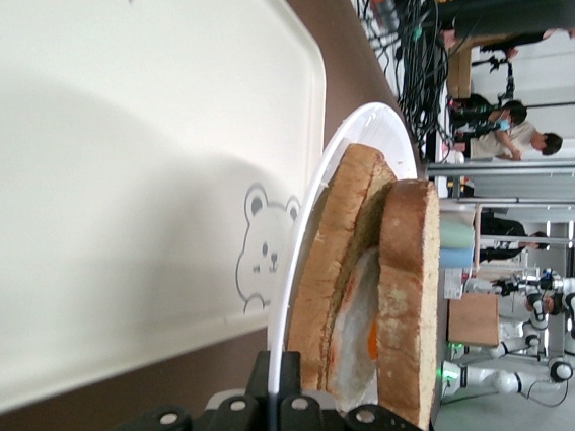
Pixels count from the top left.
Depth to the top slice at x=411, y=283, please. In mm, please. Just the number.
159
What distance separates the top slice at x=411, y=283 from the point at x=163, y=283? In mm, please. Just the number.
136
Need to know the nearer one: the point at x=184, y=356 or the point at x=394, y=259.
point at x=394, y=259
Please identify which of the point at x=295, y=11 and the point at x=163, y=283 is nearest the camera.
point at x=163, y=283
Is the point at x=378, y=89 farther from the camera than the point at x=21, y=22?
Yes.
